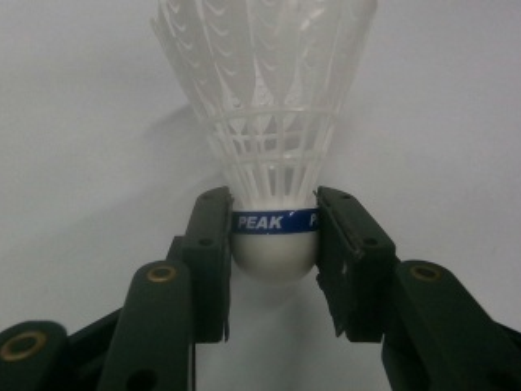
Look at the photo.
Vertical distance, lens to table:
119 millimetres.
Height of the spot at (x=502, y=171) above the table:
0 millimetres.
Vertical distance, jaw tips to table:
17 millimetres.
